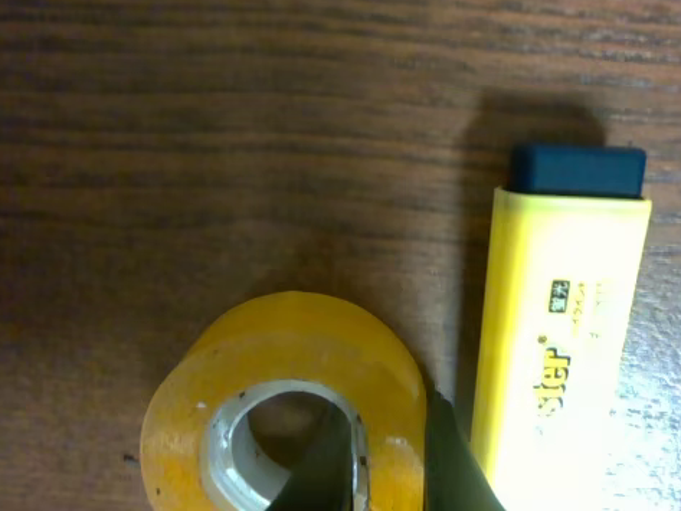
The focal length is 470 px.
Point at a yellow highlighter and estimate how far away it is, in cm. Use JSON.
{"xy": [572, 210], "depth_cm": 7.6}
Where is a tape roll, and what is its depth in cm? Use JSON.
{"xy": [297, 343], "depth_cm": 8.3}
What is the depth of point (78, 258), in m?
0.093
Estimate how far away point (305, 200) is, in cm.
9.0
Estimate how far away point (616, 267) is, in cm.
8.0
